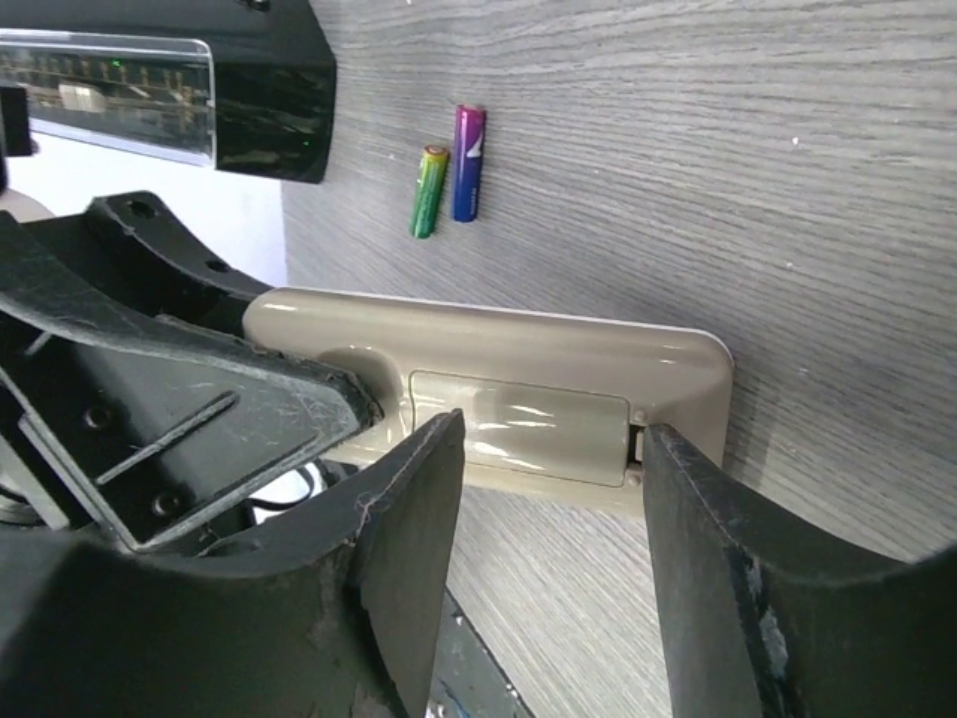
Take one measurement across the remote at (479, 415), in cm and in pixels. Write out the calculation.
Real size ≈ 4.6 cm
Opposite edges: (471, 484), (492, 307)
Size in the image = √((492 - 471)² + (484 - 307)²) = 178 px
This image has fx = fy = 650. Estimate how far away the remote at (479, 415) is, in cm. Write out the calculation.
Distance = focal length × real size / size in the image = 650 × 4.6 / 178 = 16.8 cm
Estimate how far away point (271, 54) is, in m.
0.362
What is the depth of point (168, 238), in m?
0.207
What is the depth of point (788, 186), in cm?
13.9
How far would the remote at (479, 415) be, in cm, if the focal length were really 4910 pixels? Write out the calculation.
Distance = focal length × real size / size in the image = 4910 × 4.6 / 178 = 126.9 cm
